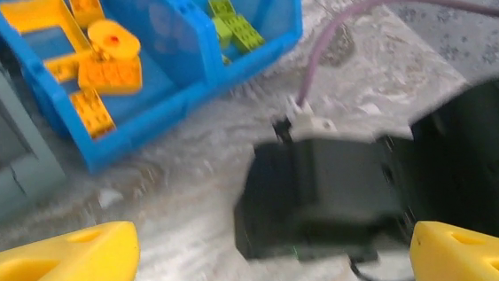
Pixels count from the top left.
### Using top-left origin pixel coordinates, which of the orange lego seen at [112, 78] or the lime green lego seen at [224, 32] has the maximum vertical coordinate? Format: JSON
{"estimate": "the orange lego"}

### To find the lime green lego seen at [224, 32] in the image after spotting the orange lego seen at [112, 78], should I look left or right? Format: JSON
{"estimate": "right"}

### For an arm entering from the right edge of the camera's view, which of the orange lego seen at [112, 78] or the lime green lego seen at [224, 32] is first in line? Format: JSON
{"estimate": "the lime green lego"}

